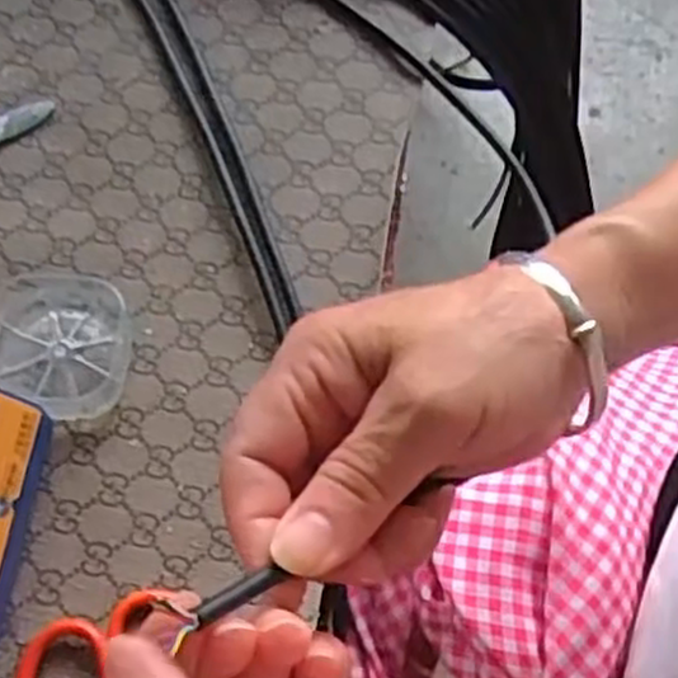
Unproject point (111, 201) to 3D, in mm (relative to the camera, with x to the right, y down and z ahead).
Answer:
(-99, -59, 413)

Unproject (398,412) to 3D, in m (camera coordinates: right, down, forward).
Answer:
(0.014, 0.018, 0.236)

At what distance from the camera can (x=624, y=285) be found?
265 mm

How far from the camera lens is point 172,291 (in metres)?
0.399

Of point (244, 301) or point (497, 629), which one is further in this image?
point (244, 301)

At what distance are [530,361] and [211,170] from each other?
8.62 inches

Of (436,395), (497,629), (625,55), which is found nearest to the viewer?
(436,395)

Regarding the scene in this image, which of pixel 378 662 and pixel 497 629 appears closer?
pixel 497 629

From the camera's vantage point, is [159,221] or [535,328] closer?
[535,328]

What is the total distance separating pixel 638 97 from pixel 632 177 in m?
0.081

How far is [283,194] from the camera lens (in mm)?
415

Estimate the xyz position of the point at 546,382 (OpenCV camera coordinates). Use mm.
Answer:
(53, 11, 247)

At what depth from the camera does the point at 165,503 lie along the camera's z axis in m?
0.366

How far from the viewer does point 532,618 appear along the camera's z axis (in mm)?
344

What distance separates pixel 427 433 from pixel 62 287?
0.707ft

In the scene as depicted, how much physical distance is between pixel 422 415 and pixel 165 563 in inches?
6.50

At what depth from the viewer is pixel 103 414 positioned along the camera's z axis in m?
0.377

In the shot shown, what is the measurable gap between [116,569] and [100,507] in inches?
1.01

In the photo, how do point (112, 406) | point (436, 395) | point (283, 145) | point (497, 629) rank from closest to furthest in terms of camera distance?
point (436, 395), point (497, 629), point (112, 406), point (283, 145)

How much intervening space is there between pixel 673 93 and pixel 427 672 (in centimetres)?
79.9

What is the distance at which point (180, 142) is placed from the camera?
0.421 meters

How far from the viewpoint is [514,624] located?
34.3cm

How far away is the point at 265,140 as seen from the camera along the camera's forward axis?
424mm
